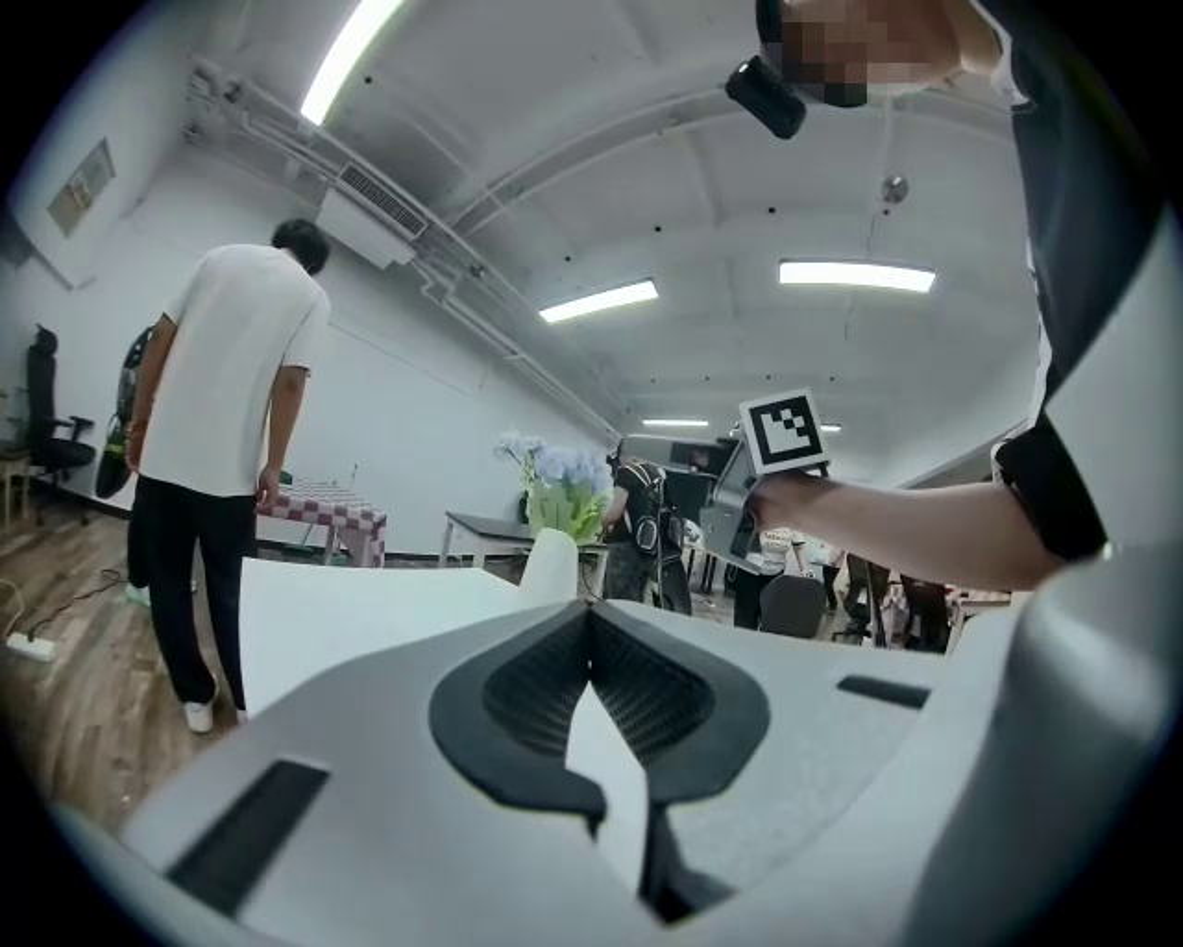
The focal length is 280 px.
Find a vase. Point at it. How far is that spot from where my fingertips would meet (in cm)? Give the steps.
Where the fingertips would meet: pixel (609, 600), depth ≈ 11.0 cm
Vase: pixel (548, 561), depth ≈ 31.5 cm
Ahead = object depth - fingertip depth = 31.5 - 11.0 = 20.5 cm
Right of the fingertips ≈ -5.7 cm
Down from the fingertips ≈ 5.1 cm
Distance = √(ahead² + right² + down²) = √(20.5² + (-5.7)² + 5.1²) = 21.9 cm
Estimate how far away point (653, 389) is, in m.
5.35
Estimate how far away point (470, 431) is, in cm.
340.8
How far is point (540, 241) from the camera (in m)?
2.43
